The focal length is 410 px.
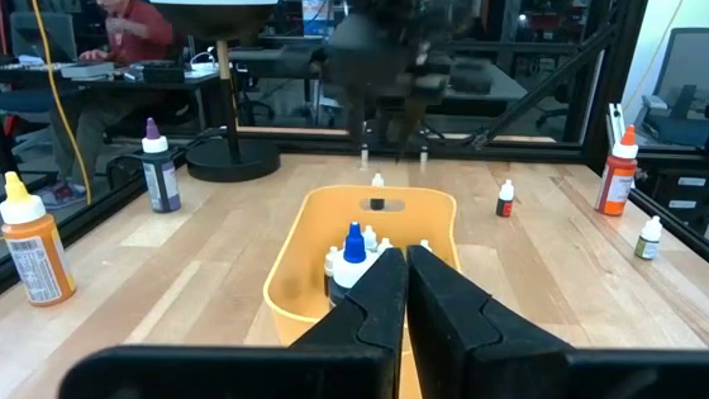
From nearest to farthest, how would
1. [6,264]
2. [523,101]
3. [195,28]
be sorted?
[6,264]
[195,28]
[523,101]

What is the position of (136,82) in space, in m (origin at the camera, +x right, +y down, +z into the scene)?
(-0.936, -0.501, 1.774)

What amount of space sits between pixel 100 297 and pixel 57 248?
5.7 centimetres

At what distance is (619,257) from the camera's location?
0.451m

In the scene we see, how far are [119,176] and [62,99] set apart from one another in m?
1.745

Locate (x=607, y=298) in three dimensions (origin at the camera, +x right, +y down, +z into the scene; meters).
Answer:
(0.243, 0.095, 0.384)

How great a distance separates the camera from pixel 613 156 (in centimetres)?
52.5

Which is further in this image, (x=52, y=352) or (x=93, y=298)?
(x=93, y=298)

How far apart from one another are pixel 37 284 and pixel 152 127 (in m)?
0.232

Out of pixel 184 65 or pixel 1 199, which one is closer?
pixel 184 65

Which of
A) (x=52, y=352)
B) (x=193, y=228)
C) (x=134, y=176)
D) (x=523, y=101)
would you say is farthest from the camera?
(x=523, y=101)

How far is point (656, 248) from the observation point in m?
0.443

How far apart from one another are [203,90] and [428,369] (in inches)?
87.34

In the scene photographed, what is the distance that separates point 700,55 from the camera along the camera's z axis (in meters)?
2.464

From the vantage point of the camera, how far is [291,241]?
0.341 metres

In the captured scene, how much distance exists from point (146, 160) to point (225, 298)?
234 mm

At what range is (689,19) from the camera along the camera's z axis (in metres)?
2.490

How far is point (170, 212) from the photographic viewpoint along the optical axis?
54.3cm

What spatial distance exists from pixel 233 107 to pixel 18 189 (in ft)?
1.195

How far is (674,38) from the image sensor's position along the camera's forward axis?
8.173 ft

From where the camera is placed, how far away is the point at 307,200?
1.289 feet

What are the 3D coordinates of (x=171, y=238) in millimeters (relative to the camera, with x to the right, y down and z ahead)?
(-212, 45, 482)

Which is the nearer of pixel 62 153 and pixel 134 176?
pixel 134 176
